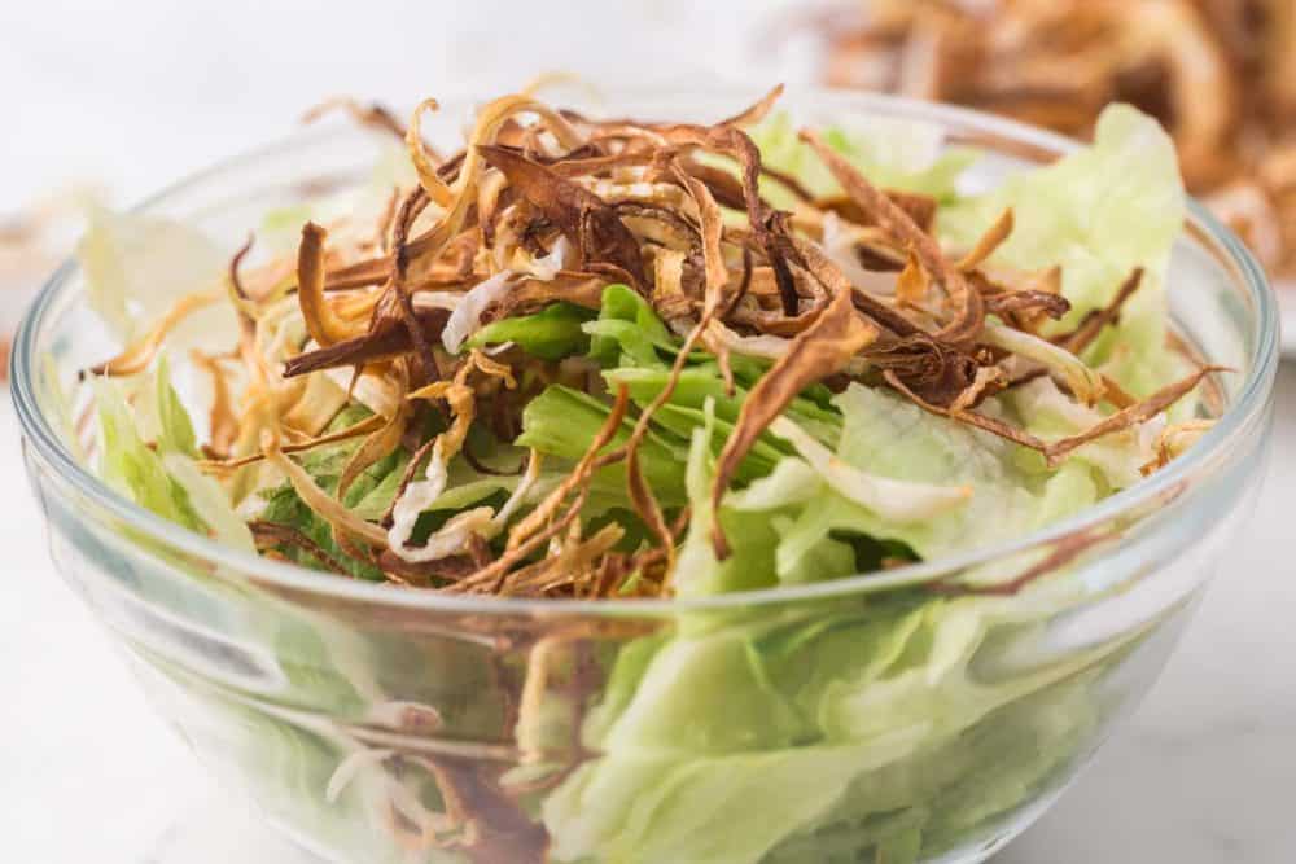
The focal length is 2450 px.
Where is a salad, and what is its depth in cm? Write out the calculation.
Location: (657, 355)
Edges: (97, 394), (1163, 324)
Size in the image = √((1163 - 97)² + (394 - 324)²) = 1068 px
Physical size ≈ 16.0 cm
Depth = focal length × physical size / size in the image = 2450 × 16.0 / 1068 = 36.7 cm
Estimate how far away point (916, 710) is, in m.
0.32
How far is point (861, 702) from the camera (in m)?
0.32
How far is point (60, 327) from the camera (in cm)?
41.6
